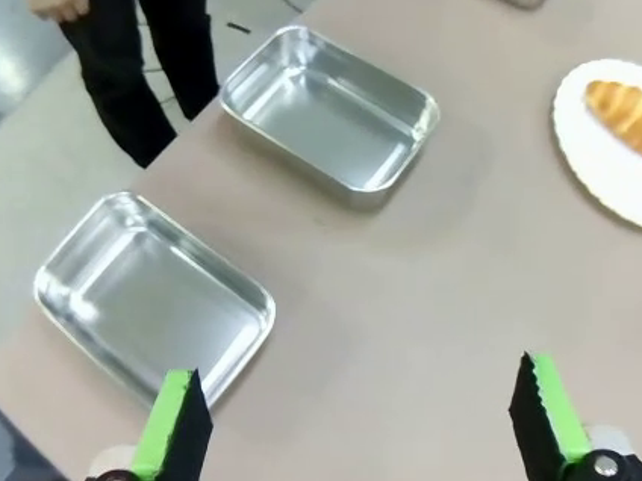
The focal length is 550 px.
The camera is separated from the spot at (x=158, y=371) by 44.5 centimetres.
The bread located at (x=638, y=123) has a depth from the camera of 51.0 centimetres.
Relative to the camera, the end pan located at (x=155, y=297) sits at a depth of 46.9 centimetres.
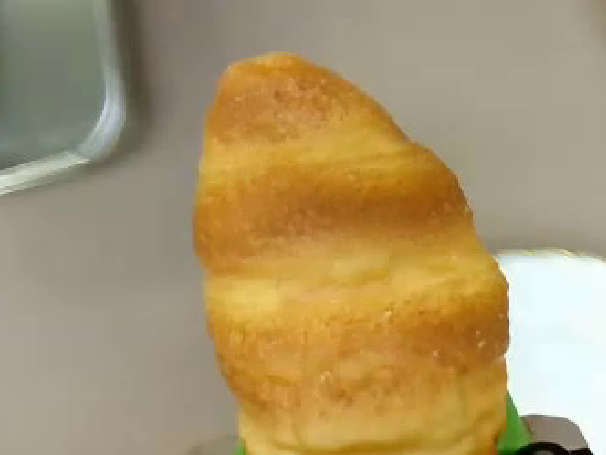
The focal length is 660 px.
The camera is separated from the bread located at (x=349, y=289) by 10.5 centimetres.
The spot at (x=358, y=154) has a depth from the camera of 10.8 centimetres.
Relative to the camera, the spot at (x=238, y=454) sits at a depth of 12.2 centimetres.
